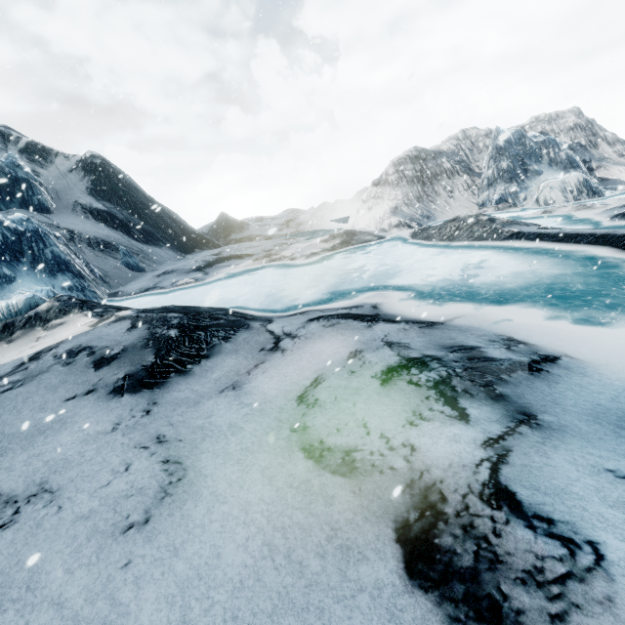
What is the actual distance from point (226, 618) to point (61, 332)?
386 inches

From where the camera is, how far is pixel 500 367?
3.93 metres

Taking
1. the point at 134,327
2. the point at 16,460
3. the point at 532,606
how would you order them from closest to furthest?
1. the point at 532,606
2. the point at 16,460
3. the point at 134,327

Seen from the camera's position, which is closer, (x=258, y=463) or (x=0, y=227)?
(x=258, y=463)

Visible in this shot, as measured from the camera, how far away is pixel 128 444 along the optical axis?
12.9ft

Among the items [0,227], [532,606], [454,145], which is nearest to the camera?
[532,606]

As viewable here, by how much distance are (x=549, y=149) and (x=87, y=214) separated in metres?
33.8

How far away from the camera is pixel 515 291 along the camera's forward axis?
7422mm

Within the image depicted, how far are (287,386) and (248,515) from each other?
1.94 metres

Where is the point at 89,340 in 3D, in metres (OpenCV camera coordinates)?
(-5.12, 0.64, 7.16)

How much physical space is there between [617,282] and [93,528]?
9687 millimetres

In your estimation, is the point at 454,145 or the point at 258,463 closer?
the point at 258,463

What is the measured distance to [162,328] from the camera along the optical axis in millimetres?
6770

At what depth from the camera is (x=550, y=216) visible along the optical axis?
1457 cm

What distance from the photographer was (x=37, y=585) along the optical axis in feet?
8.08

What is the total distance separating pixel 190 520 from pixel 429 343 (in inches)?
150

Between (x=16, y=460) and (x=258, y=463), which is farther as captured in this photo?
(x=16, y=460)

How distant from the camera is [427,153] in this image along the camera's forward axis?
939 inches

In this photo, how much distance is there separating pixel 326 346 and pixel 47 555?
13.2ft

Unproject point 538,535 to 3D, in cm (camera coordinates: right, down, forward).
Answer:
(142, 140, 196)

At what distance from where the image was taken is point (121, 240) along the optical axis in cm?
2330

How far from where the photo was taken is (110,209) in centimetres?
2566

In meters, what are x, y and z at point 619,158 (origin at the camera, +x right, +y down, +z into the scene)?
(21.64, -10.84, 22.02)
